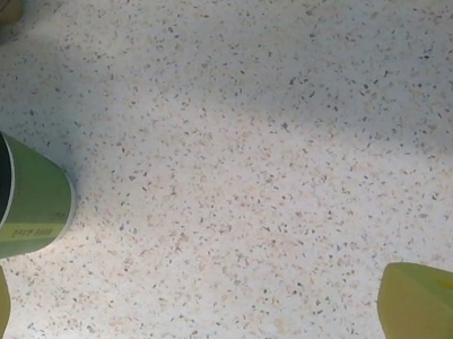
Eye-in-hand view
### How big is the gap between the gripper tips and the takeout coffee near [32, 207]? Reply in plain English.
Distance from the fingertips to the takeout coffee near [32, 207]: 168 mm.

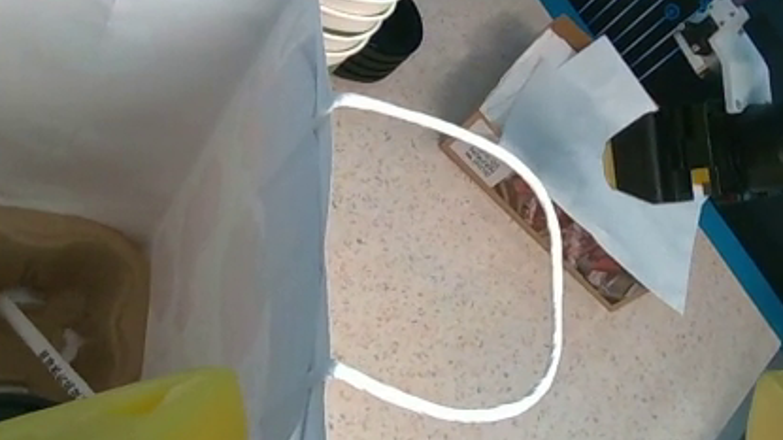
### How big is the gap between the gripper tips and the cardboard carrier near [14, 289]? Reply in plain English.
Distance from the fingertips to the cardboard carrier near [14, 289]: 373 mm.

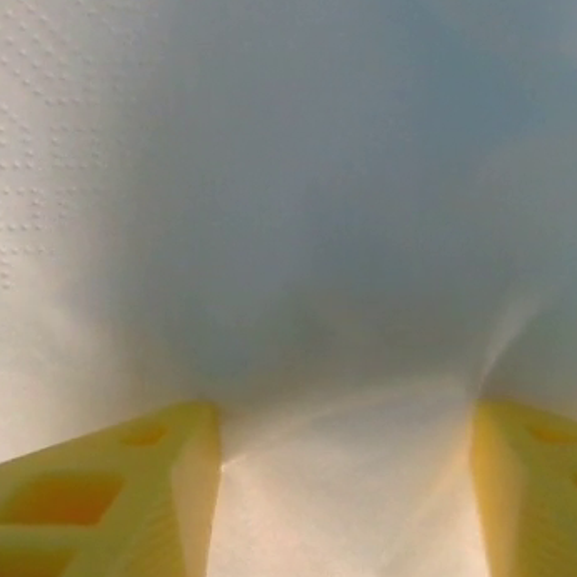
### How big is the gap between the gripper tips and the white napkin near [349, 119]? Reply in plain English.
Distance from the fingertips to the white napkin near [349, 119]: 46 mm.

